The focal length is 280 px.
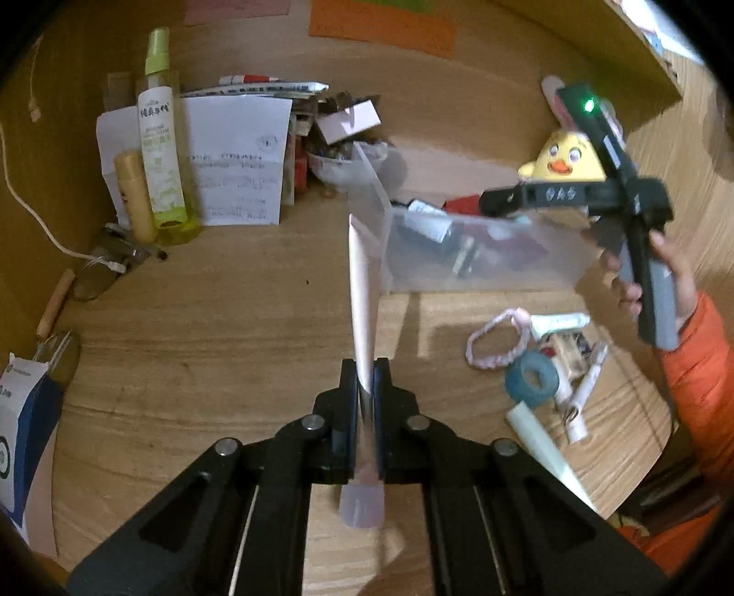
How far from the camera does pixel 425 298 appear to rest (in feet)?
0.746

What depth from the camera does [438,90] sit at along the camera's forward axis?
32.8cm

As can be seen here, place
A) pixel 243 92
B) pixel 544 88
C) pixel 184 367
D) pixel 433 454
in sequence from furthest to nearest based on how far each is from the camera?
pixel 544 88
pixel 243 92
pixel 184 367
pixel 433 454

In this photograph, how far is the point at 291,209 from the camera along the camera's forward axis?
0.301 meters

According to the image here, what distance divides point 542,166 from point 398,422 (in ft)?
1.597

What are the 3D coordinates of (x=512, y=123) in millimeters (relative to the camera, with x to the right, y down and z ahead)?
(251, -304, 375)

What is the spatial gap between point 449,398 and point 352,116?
310 millimetres

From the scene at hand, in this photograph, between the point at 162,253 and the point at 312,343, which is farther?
the point at 162,253

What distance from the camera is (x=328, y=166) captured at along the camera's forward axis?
0.303 metres

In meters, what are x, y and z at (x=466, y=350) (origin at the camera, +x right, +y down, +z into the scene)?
(0.069, 0.037, 0.187)

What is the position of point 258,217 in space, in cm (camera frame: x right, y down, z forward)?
(-11.2, -8.3, 26.9)

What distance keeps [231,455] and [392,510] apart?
0.095 metres

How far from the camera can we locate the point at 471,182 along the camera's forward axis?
1.053 ft

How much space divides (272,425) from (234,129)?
0.787ft

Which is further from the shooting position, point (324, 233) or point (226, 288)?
point (324, 233)

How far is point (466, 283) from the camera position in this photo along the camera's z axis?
23.0 cm

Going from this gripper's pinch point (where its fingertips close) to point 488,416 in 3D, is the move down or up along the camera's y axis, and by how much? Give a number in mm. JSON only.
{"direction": "down", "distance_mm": 41}

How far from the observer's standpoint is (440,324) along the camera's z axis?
0.209 meters

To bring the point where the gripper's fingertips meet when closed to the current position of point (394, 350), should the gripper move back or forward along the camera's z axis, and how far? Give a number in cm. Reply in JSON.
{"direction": "forward", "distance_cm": 5.6}

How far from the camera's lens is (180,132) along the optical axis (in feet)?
0.581

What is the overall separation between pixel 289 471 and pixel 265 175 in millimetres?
254

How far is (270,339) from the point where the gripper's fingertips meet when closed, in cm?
8.1

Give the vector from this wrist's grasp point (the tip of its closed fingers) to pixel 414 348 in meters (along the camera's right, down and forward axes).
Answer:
(0.032, 0.000, 0.059)

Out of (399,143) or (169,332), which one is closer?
(169,332)

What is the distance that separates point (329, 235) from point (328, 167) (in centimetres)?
9.5

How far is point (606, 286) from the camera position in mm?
298

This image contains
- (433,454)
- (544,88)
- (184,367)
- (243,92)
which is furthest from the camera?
(544,88)
